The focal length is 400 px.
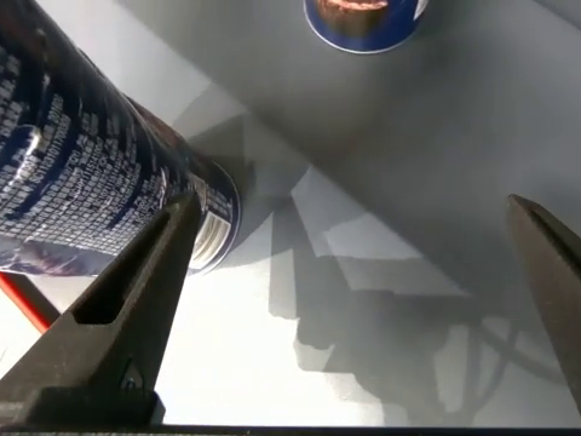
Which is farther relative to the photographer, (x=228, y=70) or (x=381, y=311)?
(x=228, y=70)

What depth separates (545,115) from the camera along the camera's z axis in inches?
8.44

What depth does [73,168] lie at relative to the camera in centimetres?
9.3

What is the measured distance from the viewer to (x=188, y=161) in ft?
0.521

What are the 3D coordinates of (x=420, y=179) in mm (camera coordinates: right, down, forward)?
(72, -21, 214)

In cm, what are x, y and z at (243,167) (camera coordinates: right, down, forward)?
(-2.6, -2.8, 22.6)

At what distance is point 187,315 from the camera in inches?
8.23

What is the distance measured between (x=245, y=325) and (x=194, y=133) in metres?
0.112

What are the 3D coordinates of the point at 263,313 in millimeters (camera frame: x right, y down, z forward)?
(-14, 49, 206)

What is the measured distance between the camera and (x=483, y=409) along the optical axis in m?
0.183

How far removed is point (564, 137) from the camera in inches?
8.27

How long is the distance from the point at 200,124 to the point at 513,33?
0.646 ft

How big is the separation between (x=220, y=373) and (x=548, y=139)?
0.716 feet

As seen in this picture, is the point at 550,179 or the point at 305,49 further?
the point at 305,49

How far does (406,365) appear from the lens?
0.192 metres

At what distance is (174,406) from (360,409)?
9.1 cm

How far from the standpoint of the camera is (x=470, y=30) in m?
0.232

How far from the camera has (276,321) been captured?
0.204 metres

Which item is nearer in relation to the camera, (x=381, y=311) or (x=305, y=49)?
(x=381, y=311)

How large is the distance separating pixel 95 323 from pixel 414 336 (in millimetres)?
156

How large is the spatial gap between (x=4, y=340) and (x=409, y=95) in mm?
252
